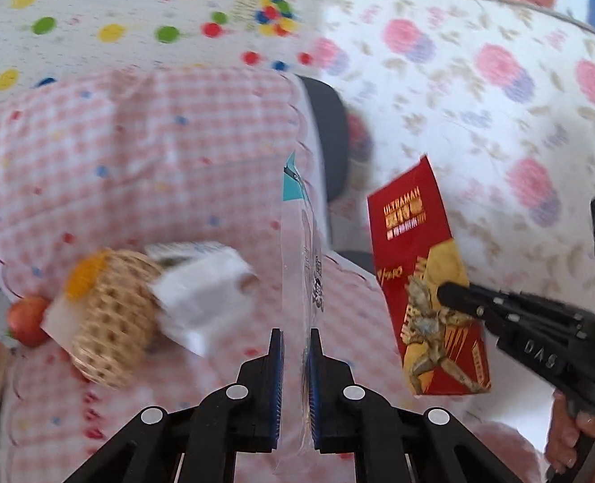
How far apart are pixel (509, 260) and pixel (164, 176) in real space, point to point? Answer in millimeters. 701 millimeters
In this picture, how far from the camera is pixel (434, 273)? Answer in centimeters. 18.5 centimeters
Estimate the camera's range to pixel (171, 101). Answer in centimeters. 33.2 centimeters
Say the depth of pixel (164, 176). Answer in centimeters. 33.9 centimeters
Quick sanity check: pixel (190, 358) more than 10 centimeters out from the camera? yes
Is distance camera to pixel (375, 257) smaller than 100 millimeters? no
